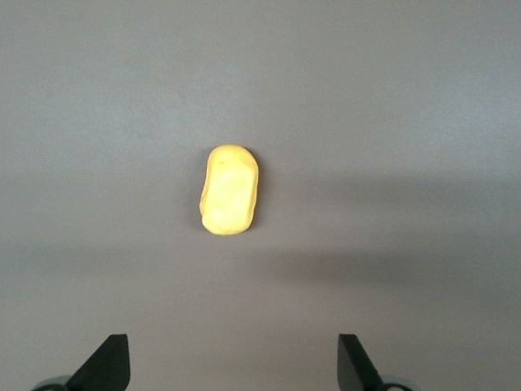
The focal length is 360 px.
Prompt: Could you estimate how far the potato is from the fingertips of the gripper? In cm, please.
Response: 20.1

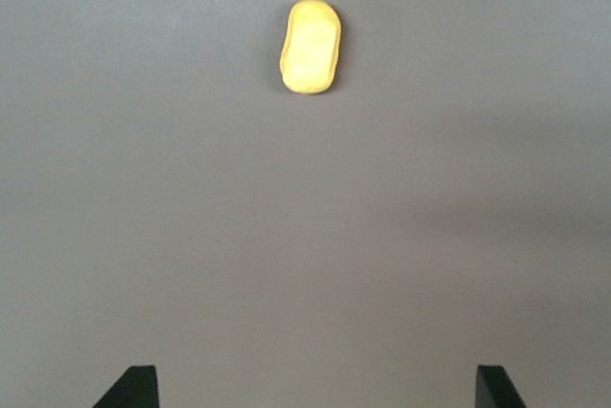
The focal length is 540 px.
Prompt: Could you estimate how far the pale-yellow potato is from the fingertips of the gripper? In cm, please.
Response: 42.5

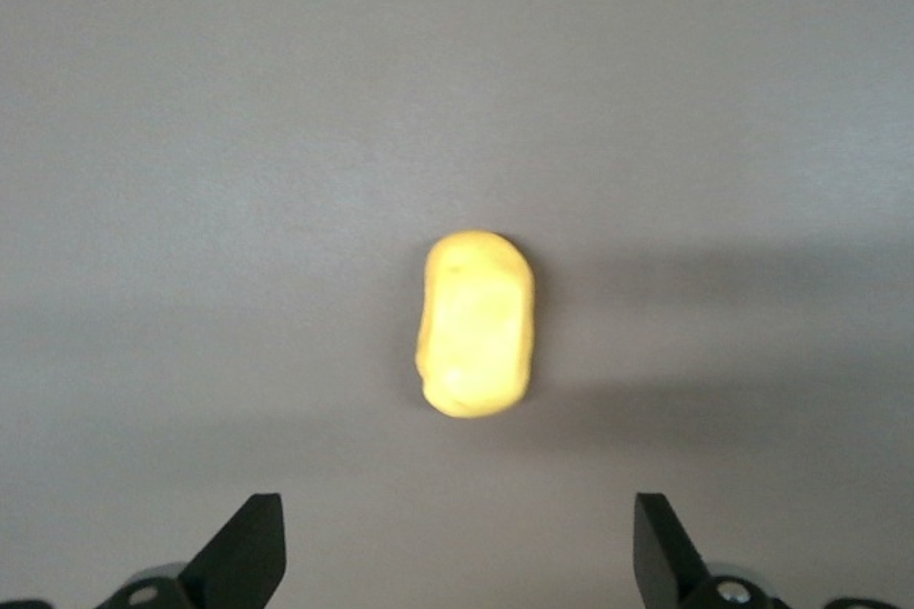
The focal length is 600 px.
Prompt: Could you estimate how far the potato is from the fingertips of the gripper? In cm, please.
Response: 12.5

